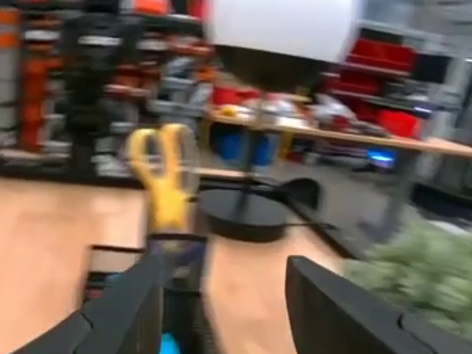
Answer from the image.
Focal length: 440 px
**Looking at this frame, should the TCP go left to align with the yellow-handled scissors at <170, 177>? Format: JSON**
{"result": true}

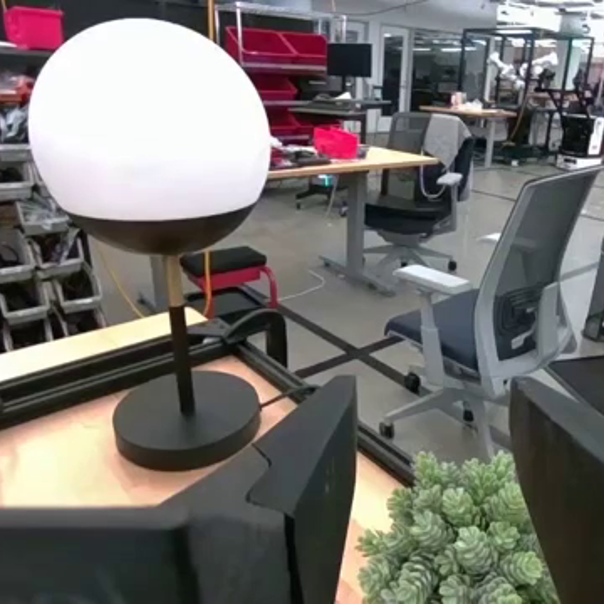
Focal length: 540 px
**Looking at this frame, should the TCP go left to align with the green spiky plant ball at <455, 554>? Format: JSON**
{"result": false}

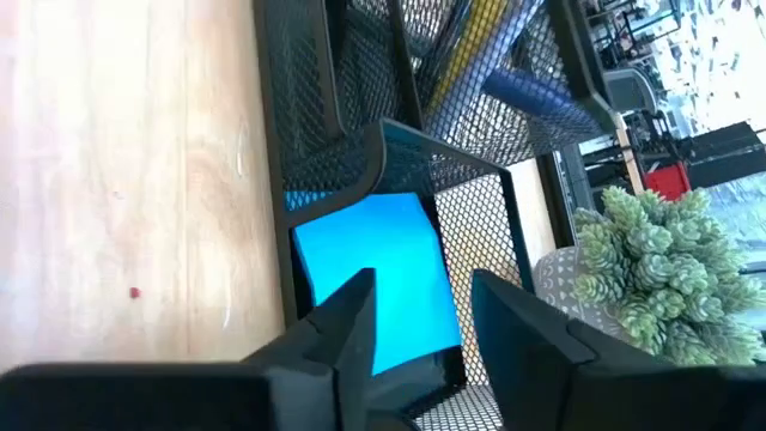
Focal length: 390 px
**Looking at this frame, should the TCP go left to align with the green spiky plant ball at <663, 261>? Format: JSON**
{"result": false}

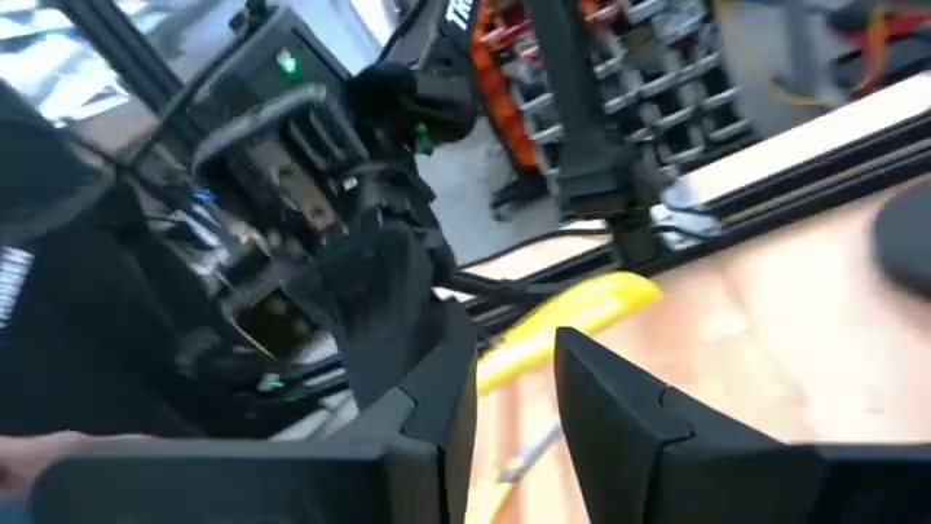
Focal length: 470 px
**Looking at this frame, should the TCP go left to align with the yellow marker at <613, 296>? Format: JSON**
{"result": false}

